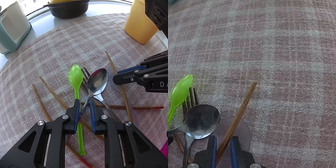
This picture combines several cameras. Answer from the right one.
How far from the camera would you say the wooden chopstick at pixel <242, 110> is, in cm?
13.0
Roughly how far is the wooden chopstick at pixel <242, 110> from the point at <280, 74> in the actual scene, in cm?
4.9
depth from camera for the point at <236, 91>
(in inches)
5.5
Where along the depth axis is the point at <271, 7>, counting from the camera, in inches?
6.4
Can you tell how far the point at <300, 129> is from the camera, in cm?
11.5
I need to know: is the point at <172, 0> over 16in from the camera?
No.
